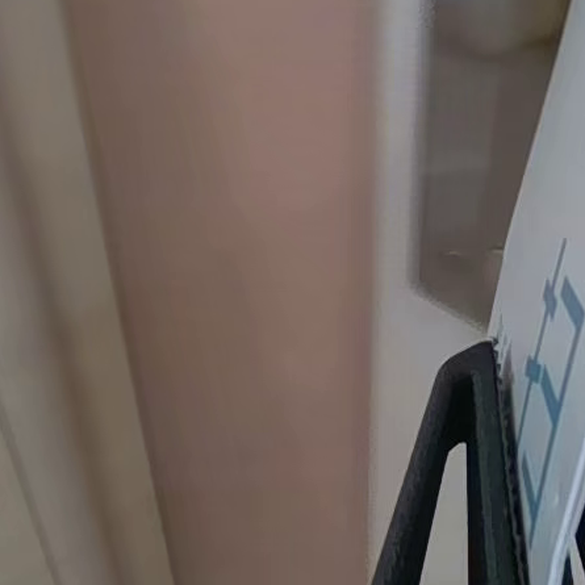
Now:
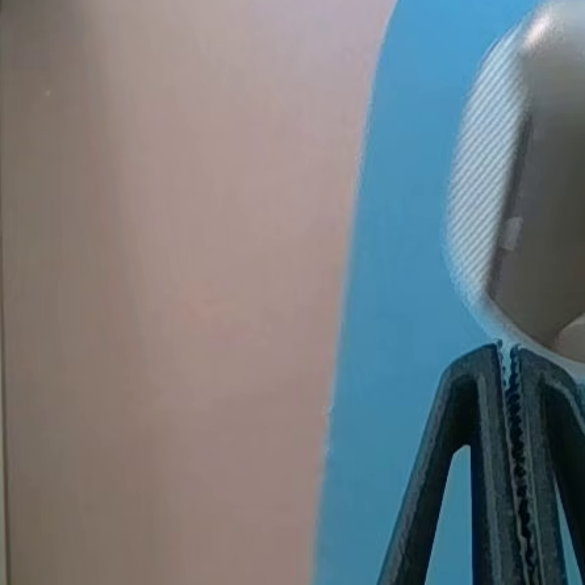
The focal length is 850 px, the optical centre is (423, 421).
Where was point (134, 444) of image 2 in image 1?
[200, 154]
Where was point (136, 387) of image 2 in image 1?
[193, 97]
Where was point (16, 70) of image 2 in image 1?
out of view
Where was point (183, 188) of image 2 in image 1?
out of view
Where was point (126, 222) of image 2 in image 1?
out of view
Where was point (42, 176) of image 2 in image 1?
out of view
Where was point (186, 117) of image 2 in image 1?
out of view
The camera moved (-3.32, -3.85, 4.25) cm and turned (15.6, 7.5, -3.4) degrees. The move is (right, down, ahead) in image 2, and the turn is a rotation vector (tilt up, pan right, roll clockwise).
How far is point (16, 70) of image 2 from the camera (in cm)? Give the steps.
In image 1: out of view, so can't triangulate
Depth ≈ 42.9 cm
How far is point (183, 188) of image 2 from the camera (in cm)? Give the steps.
In image 1: out of view, so can't triangulate
Depth ≈ 34.8 cm
